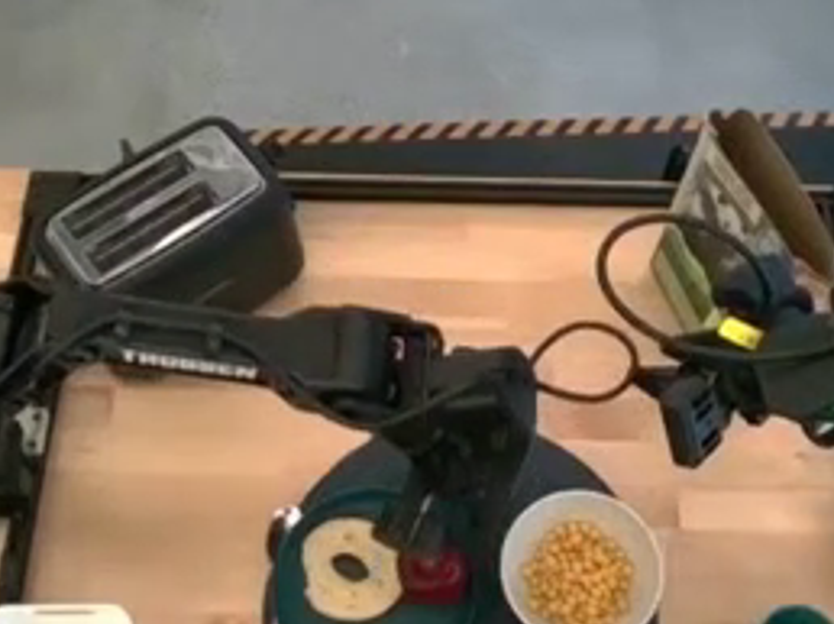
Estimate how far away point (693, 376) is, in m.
0.686
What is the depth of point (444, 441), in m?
0.806
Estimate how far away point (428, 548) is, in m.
0.818
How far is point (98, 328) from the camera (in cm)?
67.2
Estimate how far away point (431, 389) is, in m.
0.732
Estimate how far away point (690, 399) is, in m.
0.670
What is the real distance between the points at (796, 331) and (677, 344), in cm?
19.4
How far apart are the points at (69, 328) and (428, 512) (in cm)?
31.4
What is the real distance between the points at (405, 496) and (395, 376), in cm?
13.5
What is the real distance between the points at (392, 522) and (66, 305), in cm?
30.9
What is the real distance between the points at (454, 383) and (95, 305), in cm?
24.8
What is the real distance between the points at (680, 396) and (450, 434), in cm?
20.5
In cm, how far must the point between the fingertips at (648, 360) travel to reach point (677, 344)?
2.6
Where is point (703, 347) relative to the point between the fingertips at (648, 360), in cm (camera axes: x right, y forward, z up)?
3.9, -1.3, 1.0
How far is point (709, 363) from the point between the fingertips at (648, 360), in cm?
4.6
